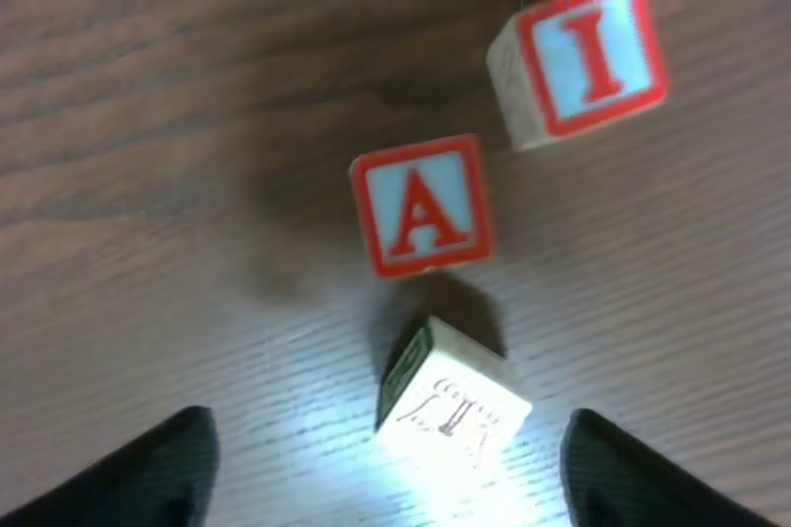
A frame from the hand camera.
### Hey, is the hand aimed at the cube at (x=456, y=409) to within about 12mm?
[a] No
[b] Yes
a

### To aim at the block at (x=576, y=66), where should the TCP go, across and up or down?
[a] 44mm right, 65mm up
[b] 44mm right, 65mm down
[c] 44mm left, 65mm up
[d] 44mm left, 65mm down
a

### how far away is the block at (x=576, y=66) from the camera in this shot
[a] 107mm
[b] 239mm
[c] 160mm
a

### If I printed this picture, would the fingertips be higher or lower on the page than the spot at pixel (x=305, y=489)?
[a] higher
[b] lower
a

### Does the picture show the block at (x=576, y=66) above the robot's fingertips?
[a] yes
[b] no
a

